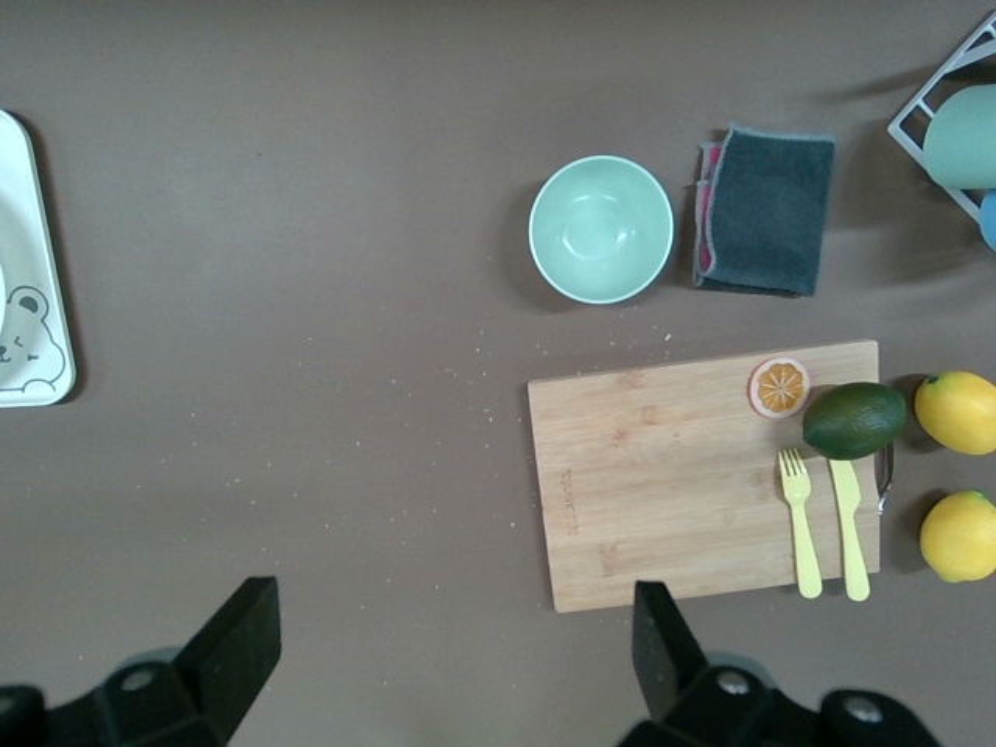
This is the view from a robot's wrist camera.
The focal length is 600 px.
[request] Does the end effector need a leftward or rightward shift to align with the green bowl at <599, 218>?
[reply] right
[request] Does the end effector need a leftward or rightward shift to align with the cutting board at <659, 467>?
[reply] right
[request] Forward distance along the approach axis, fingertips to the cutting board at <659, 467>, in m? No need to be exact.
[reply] 0.41 meters
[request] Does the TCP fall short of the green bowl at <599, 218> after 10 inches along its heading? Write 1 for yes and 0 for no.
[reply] 1
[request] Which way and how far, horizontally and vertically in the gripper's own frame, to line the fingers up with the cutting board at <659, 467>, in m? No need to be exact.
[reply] 0.17 meters right and 0.08 meters down
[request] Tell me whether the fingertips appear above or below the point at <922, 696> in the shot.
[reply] above
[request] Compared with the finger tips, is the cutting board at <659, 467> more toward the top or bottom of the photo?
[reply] top
